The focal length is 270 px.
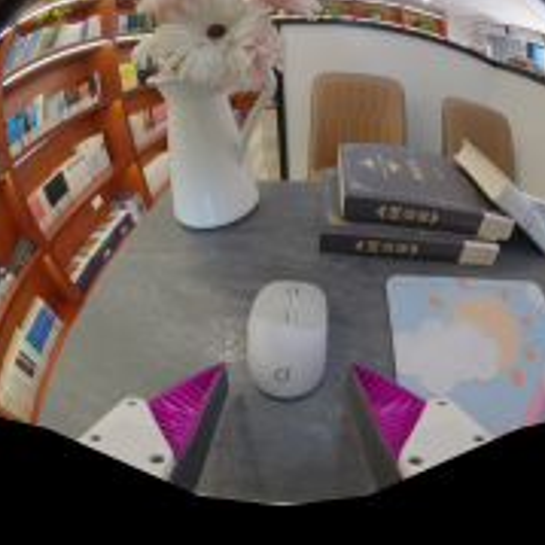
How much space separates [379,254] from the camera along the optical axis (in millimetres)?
283

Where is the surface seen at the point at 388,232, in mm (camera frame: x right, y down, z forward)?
(126, -43, 269)

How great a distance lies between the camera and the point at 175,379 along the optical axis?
0.682 ft

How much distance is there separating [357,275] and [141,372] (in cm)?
23.7

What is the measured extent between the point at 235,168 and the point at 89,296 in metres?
0.25

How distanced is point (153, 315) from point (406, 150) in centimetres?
41.1

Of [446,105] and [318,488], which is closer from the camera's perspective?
[318,488]

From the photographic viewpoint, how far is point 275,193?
40.0 centimetres

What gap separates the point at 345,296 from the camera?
0.835ft

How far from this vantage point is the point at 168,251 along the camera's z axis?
12.86 inches

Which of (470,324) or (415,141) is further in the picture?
(415,141)

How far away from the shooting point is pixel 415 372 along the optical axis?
0.19m

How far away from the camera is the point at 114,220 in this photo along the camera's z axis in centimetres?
150.3

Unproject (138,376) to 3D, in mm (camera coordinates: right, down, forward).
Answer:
(-124, 96, 209)

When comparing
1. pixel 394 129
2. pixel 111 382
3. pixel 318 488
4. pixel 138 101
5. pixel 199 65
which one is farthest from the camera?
pixel 138 101

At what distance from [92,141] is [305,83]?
4.137 feet

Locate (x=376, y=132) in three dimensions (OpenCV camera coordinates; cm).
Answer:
(44.1, -60.1, 96.8)

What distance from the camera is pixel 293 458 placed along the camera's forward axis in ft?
0.52

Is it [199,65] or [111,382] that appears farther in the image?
[111,382]

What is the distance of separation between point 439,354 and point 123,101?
69.42 inches

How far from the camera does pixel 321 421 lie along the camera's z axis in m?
0.17

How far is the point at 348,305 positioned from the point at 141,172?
173.3cm

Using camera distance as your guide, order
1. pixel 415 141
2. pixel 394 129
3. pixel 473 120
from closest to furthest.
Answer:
pixel 473 120, pixel 394 129, pixel 415 141
